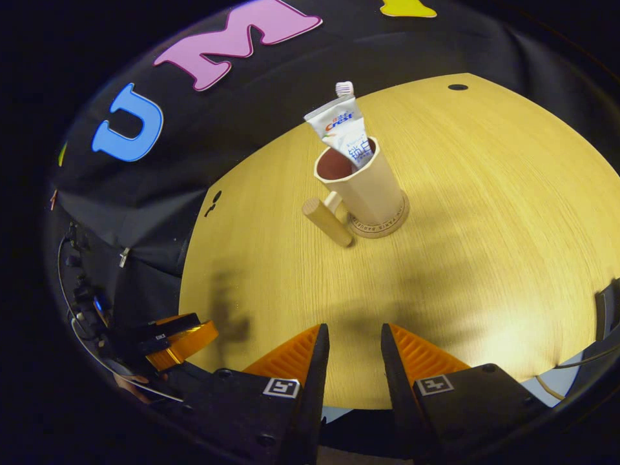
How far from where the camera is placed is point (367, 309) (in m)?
0.24

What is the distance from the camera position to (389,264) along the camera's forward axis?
247mm

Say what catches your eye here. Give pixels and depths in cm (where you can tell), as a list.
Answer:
- coaster (385, 226): 26.8 cm
- cup (369, 186): 20.9 cm
- toothpaste tube (343, 129): 17.6 cm
- black block (608, 303)

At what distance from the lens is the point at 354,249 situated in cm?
29.0

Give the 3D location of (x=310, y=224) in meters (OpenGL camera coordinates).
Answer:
(0.000, 0.016, -0.365)

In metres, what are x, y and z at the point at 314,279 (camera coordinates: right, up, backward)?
(0.005, -0.081, -0.308)

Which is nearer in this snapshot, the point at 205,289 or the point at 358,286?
the point at 358,286

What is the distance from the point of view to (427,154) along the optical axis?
28.4 centimetres

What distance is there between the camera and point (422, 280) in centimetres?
21.1

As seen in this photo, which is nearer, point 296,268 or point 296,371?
point 296,371

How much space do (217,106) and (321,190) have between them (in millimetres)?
492

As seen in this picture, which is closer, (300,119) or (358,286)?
(358,286)

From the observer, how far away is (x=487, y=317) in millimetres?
140

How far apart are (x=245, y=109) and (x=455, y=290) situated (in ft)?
2.35

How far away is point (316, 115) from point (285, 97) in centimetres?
45.5

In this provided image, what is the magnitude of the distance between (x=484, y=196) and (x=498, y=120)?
0.23 metres

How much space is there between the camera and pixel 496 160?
19.9 centimetres

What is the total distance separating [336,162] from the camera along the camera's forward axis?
0.25m
